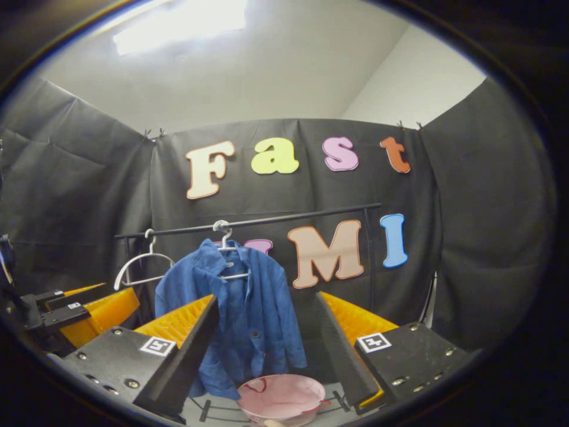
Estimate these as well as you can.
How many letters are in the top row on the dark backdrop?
Four letters
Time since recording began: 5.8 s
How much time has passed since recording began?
5.8 s
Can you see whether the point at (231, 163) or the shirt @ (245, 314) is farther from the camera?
point at (231, 163)
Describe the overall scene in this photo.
A wide-angle view shows a space enclosed by black fabric, with colourful cut-out letters on the back wall. A blue garment hangs from a dark rail above a pinkish round object. Black and yellow gripper fingers reach in from the bottom of the view.
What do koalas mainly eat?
Koalas mainly eat eucalyptus leaves.
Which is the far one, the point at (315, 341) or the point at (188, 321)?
point at (315, 341)
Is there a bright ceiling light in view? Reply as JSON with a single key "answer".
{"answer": "yes"}
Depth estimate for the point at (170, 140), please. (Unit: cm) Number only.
93.2
